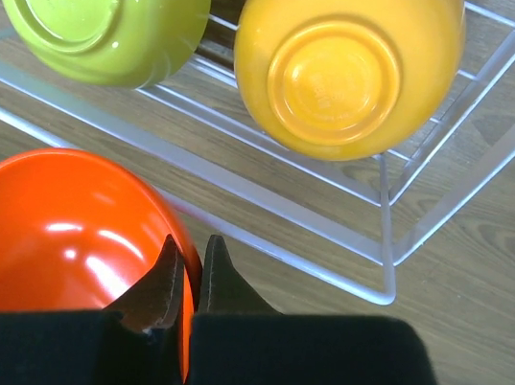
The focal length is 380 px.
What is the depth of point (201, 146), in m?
0.316
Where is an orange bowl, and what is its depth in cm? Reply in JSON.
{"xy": [57, 230], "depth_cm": 17.0}
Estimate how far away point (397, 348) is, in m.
0.032
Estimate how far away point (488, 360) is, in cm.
34.9
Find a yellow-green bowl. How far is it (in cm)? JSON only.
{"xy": [110, 24], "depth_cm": 17.3}
